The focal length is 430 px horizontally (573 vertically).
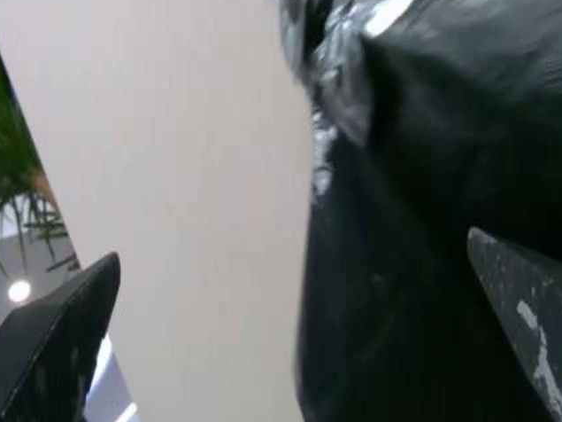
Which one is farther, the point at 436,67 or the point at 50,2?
the point at 50,2

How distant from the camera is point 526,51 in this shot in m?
0.159

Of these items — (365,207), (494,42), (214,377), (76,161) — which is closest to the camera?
(494,42)

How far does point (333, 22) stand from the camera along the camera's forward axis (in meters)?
0.224

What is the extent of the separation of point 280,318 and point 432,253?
0.615 ft

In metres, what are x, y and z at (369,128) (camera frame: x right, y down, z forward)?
(0.042, -0.030, 0.210)

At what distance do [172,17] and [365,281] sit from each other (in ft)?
0.906

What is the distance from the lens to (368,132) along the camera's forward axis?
0.694 feet

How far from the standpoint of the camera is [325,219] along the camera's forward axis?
24.4 centimetres

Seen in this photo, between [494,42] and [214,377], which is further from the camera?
[214,377]

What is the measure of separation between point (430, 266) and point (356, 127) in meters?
0.061

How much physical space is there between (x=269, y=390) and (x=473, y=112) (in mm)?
281

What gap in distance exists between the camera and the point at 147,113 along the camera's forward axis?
0.456m

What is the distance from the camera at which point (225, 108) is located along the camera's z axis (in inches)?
14.33

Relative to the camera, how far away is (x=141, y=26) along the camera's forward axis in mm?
435

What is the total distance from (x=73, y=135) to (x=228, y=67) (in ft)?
1.222

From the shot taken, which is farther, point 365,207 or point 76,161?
point 76,161

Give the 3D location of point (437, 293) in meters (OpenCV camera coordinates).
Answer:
(0.071, 0.029, 0.201)

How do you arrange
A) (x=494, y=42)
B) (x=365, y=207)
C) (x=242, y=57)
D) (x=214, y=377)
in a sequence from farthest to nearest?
1. (x=214, y=377)
2. (x=242, y=57)
3. (x=365, y=207)
4. (x=494, y=42)

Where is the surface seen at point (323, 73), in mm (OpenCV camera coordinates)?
(22, -54, 229)

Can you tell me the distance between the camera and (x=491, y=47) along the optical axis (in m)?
0.167

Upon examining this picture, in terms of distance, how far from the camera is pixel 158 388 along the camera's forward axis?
22.19 inches
